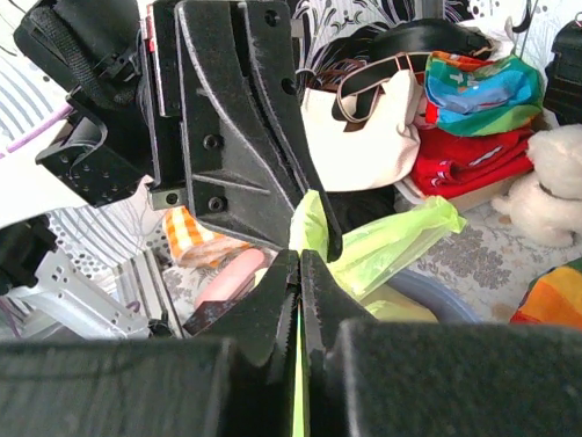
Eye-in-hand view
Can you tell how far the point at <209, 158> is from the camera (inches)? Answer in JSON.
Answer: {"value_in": 8.5}
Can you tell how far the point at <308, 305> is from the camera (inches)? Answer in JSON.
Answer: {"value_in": 3.7}
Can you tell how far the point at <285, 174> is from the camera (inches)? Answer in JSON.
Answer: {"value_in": 7.8}
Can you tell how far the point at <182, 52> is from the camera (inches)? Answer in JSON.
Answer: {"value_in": 7.7}
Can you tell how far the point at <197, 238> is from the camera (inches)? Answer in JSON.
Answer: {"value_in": 33.4}
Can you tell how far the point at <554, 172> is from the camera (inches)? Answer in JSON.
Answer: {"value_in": 24.9}
